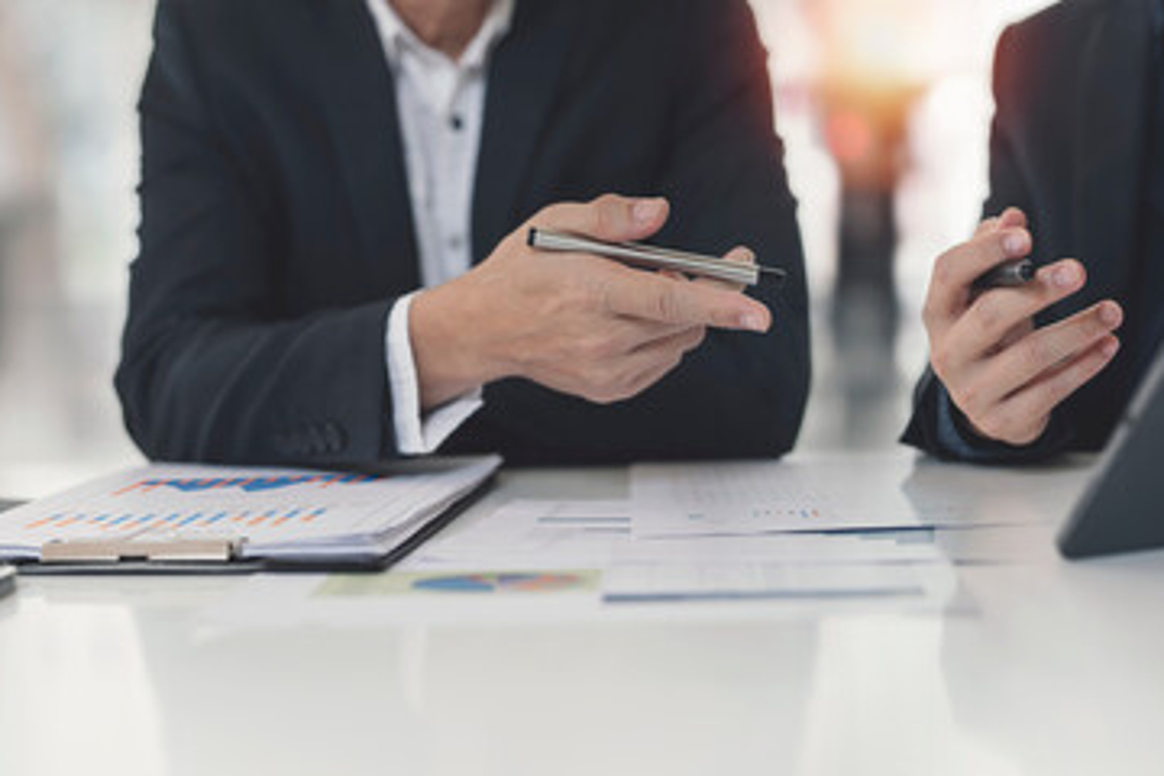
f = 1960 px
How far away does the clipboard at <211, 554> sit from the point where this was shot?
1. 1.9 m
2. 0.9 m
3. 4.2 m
2
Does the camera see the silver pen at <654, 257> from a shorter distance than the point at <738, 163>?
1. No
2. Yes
2
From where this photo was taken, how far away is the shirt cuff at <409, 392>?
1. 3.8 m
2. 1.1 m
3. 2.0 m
2
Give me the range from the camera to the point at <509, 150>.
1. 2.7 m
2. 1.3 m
2
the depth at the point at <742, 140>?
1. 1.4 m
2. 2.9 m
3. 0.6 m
1
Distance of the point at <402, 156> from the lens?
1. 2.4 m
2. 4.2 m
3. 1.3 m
3
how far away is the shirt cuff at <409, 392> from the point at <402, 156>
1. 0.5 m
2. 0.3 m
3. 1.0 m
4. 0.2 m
2
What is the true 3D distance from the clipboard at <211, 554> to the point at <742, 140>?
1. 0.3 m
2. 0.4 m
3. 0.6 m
3
